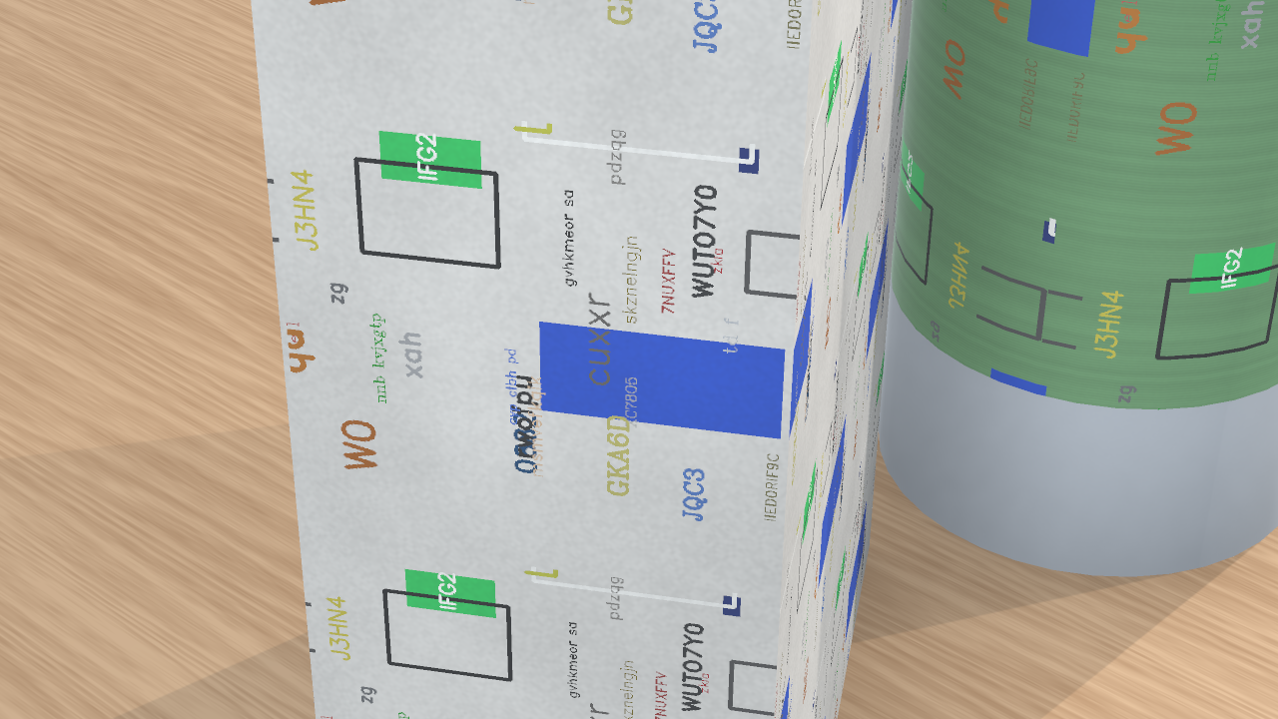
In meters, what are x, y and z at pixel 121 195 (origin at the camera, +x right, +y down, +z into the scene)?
(-0.129, -0.041, 0.585)

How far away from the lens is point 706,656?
11.30 inches

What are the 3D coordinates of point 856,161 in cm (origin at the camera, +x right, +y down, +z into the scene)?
(2.9, -2.7, 31.9)

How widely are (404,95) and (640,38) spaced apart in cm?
2.7

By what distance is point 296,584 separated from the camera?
1.501 feet

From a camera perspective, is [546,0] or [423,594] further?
[423,594]

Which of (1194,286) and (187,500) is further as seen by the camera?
(187,500)

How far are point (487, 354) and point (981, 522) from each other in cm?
21.7

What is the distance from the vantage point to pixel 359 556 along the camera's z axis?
289 mm

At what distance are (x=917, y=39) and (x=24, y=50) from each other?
308 millimetres

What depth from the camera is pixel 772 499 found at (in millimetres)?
272

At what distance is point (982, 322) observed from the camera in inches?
17.46

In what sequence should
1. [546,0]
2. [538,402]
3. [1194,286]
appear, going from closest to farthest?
[546,0] → [538,402] → [1194,286]

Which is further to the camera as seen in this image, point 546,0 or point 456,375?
point 456,375

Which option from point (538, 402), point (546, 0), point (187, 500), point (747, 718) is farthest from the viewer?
point (187, 500)

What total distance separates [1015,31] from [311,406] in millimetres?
180

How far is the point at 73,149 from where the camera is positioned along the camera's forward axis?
1.982ft

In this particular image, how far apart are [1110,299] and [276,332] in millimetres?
199

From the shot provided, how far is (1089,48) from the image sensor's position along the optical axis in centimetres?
40.3

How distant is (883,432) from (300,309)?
0.241 meters

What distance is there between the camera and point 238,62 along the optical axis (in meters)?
0.647

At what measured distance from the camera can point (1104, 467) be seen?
448 mm

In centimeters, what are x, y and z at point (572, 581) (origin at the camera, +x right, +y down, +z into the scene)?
(-0.8, 2.7, 28.5)
